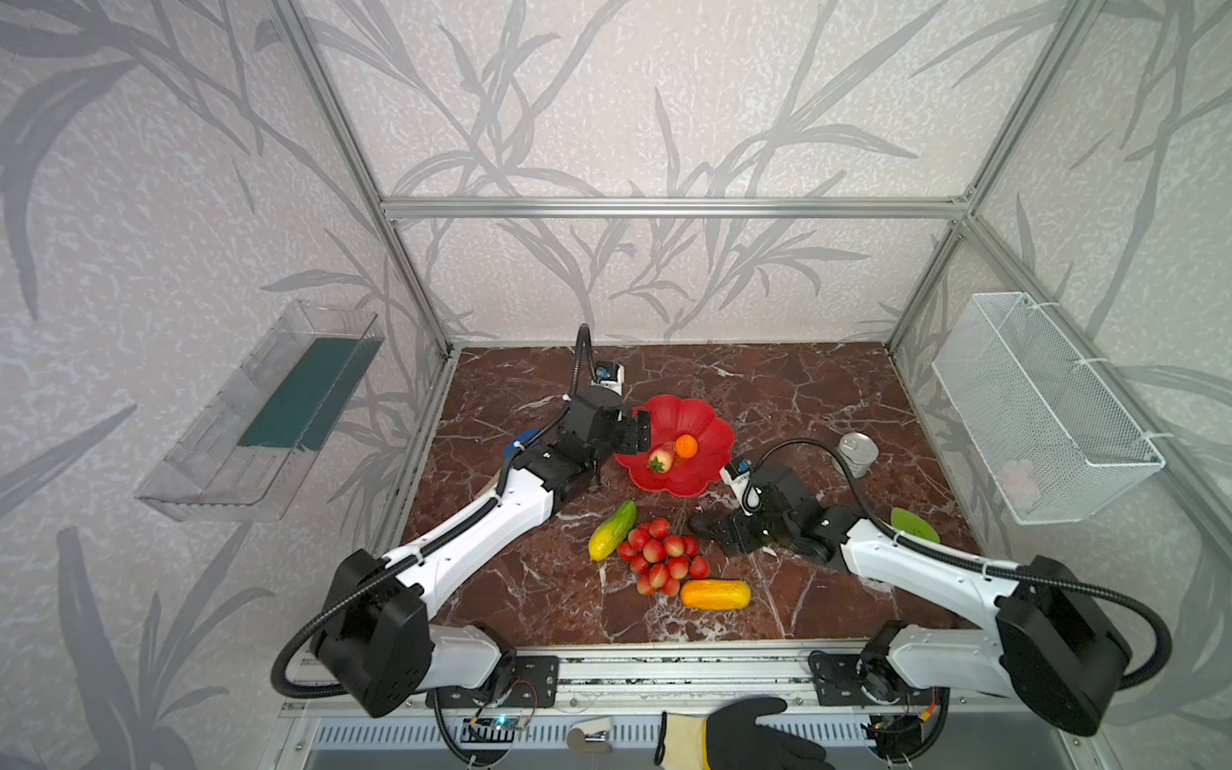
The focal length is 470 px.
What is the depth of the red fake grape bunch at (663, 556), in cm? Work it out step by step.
Actual span ≈ 12.9 cm
Opposite edges: (646, 522), (680, 590)
Span in the image = √((680 - 646)² + (590 - 522)²) = 76 px
Depth = focal length × actual span / span in the image = 470 × 12.9 / 76 = 79.8 cm
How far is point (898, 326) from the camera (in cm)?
122.4
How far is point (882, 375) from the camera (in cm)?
118.4
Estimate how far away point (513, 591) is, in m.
0.85
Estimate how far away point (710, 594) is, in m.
0.81
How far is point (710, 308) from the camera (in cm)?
120.0
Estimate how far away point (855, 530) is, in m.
0.60
